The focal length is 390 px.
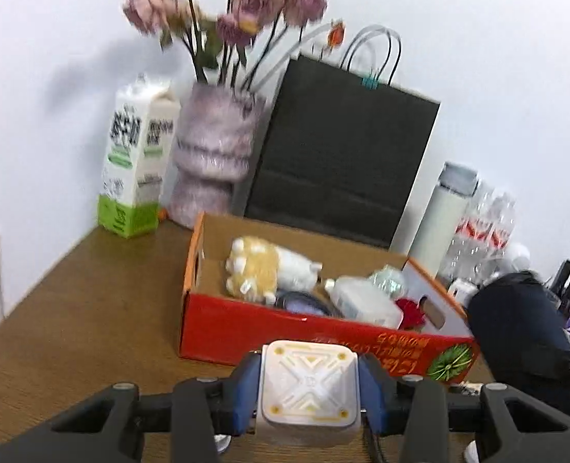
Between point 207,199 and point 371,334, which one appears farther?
point 207,199

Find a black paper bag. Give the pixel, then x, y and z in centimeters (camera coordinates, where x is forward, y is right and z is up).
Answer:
(346, 154), at (61.3, 9.8, 12.6)

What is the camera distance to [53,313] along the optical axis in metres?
0.329

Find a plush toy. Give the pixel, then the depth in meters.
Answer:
[263,264], 0.446 meters

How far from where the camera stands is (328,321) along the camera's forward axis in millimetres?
333

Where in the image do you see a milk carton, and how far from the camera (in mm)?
(135, 164), 495 mm

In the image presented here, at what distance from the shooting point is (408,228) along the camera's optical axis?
0.774m

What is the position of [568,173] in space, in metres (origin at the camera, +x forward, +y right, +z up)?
(0.746, 0.682, 0.159)

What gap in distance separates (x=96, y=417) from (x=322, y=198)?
22.54 inches

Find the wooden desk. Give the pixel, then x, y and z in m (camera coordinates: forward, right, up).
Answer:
(73,325), at (0.326, -0.207, -0.086)

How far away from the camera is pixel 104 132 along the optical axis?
2.236 feet

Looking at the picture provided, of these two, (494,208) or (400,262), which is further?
(494,208)

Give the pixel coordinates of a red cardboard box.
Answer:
(315, 335)

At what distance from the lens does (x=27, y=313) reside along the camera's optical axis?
0.313 meters

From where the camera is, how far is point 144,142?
1.610 feet

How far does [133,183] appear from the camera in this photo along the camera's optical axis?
1.656ft

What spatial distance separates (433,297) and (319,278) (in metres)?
0.171

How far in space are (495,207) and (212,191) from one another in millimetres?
579

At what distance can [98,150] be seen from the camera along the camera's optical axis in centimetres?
69.2

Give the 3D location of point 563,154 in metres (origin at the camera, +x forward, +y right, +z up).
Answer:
(0.730, 0.655, 0.203)

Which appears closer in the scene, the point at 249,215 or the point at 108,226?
the point at 108,226

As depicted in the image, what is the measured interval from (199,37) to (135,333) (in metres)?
0.429
